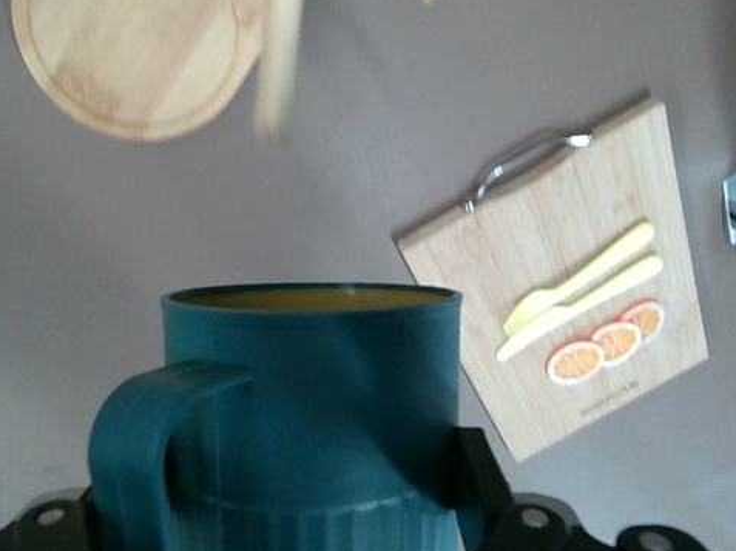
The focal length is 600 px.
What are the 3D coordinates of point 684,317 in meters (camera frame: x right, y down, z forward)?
(0.320, 0.042, 0.617)

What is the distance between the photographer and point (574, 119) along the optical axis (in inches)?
18.76

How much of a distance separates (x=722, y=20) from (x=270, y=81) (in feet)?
1.171

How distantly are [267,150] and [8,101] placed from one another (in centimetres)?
16.6

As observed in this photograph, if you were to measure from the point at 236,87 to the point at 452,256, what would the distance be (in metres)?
0.220

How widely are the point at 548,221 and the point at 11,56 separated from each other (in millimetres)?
408

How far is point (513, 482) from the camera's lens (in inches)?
28.17

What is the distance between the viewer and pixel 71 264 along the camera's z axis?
42.5 centimetres

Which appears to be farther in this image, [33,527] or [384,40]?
[384,40]

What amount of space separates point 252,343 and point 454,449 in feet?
0.199

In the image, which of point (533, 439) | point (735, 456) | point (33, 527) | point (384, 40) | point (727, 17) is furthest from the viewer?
point (735, 456)

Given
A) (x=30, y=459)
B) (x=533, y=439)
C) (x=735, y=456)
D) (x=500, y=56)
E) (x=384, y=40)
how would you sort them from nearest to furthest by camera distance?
1. (x=384, y=40)
2. (x=500, y=56)
3. (x=30, y=459)
4. (x=533, y=439)
5. (x=735, y=456)

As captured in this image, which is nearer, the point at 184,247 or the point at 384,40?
the point at 384,40

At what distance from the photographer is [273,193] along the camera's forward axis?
43.9cm

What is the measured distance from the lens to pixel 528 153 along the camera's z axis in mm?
478

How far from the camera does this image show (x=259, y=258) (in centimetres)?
46.5

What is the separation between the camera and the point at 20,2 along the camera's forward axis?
0.324 metres

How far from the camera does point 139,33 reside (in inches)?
13.73

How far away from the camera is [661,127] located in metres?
0.483

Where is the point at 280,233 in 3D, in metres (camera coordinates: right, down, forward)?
(-0.068, -0.032, 0.459)

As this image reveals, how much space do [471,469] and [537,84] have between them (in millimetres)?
382

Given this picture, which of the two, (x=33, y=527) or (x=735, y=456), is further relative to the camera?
(x=735, y=456)

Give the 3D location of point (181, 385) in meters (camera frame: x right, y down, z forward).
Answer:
(-0.035, 0.020, 0.112)
